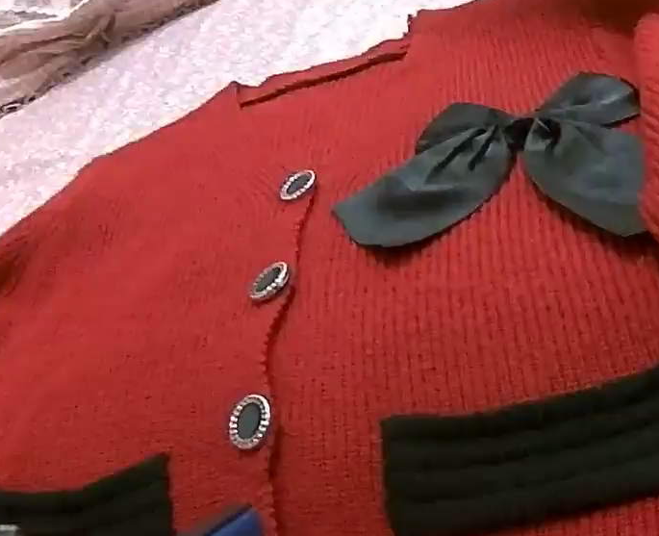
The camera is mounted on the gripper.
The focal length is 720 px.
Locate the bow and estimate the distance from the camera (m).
<581, 164>, 0.292 m
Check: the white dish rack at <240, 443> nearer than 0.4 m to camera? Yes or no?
I can't find the white dish rack in this picture.
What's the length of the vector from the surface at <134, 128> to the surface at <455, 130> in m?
~0.321 m
